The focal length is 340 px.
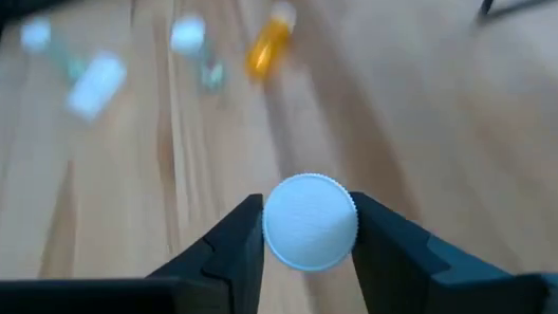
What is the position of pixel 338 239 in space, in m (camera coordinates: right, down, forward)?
(0.016, 0.022, 0.092)

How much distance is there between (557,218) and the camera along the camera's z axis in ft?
0.706

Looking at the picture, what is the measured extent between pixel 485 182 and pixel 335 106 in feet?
0.399

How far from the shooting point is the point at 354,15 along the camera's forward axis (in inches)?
12.59

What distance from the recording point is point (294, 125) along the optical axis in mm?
284

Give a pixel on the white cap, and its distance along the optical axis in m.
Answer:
(312, 222), 0.093 m

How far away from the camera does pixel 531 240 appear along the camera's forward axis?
8.40 inches

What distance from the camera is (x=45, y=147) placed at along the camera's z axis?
333 millimetres

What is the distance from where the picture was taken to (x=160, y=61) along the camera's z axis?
1.145 feet

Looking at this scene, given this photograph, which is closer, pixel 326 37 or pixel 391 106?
pixel 391 106

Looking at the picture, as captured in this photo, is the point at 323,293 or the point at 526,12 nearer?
the point at 323,293

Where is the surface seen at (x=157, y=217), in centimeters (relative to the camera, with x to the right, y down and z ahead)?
(-9.7, 4.8, 27.4)

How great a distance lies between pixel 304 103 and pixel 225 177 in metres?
0.091

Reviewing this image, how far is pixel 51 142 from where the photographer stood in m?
0.334

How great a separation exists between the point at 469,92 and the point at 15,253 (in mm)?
395

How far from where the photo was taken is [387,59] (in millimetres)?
291

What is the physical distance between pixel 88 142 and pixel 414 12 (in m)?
0.327

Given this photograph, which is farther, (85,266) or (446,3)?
(446,3)
